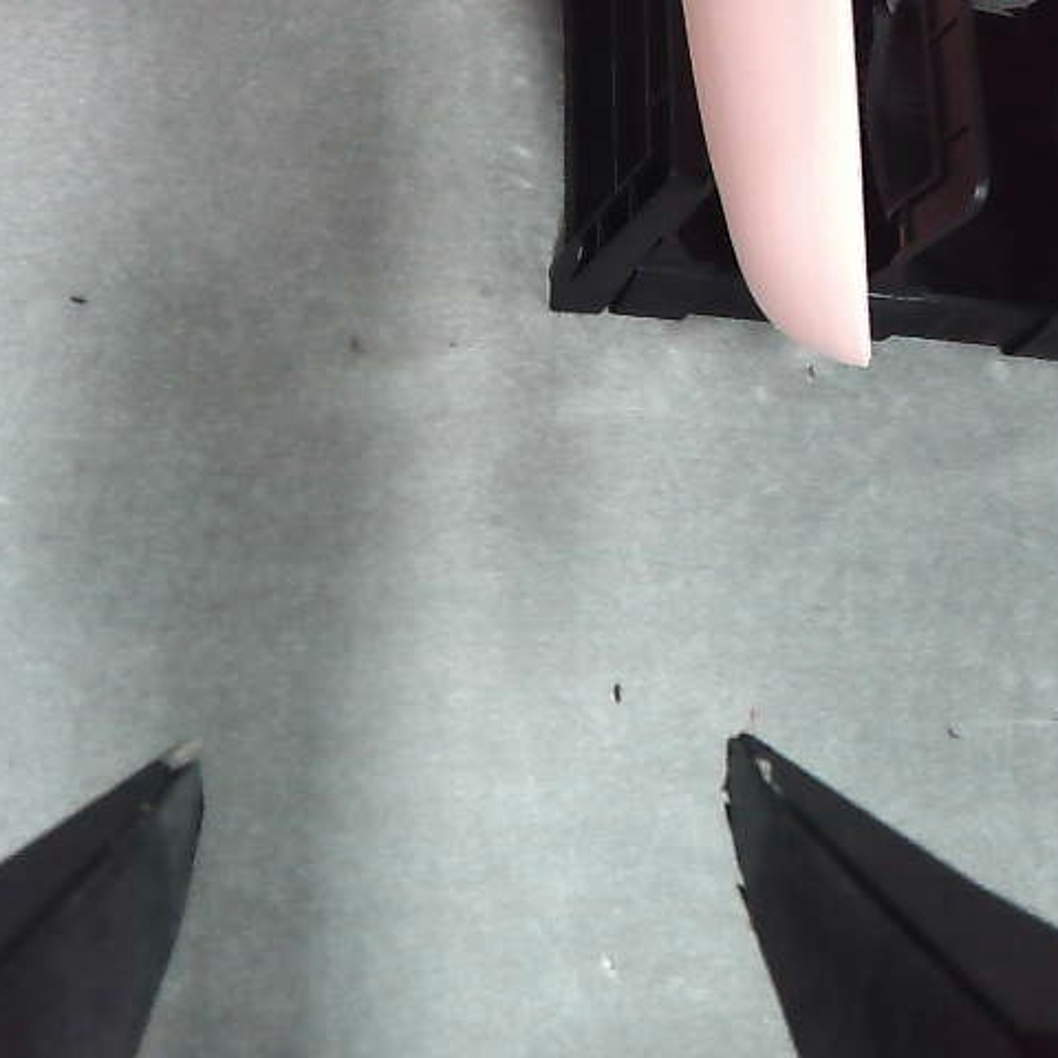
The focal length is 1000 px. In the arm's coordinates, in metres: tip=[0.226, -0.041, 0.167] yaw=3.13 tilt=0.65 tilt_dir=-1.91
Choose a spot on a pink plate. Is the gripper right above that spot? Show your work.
Pink plate: at (776, 155)
Going straight down, the gripper lands at: (335, 780)
Gap right in the picture ≈ 0.065 m
Gap up in the picture ≈ 0.114 m
Picture right, in the arm's axes = (cos(yaw), sin(yaw)) = (cos(3.13), sin(3.13)) = (-1.000, 0.012)
Picture up, in the arm's axes = (-sin(yaw), cos(yaw)) = (-0.012, -1.000)
Move = gap right * picture right + gap up * picture up = 0.065 * (-1.000, 0.012) + 0.114 * (-0.012, -1.000) = (-0.066, -0.113) m
New position = tip + move = (0.226, -0.041) + (-0.066, -0.113) = (0.160, -0.154) m
Distance to move = sqrt((-0.066)^2 + (-0.113)^2) = 0.131 m
Lined up (within 0.02 m)? 0.131 >= 0.02, so no
